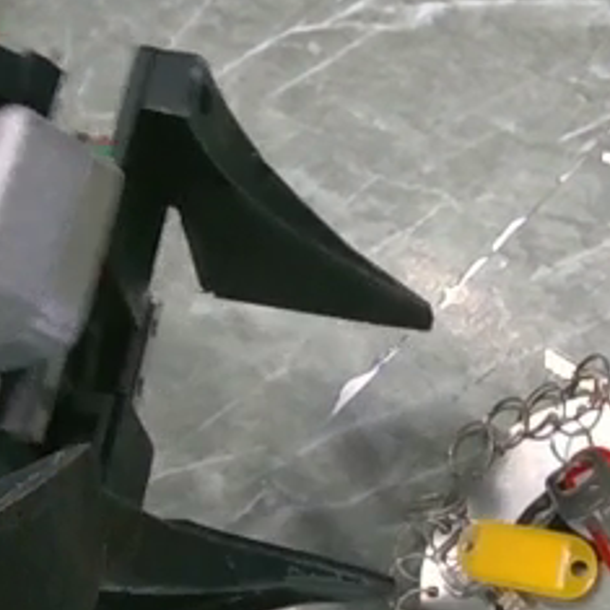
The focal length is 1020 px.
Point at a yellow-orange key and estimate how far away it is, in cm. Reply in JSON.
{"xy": [510, 556], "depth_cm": 35.3}
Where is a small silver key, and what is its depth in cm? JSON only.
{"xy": [585, 491], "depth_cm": 35.9}
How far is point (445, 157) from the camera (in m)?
0.438
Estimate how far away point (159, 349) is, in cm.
44.3
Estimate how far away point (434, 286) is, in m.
0.416
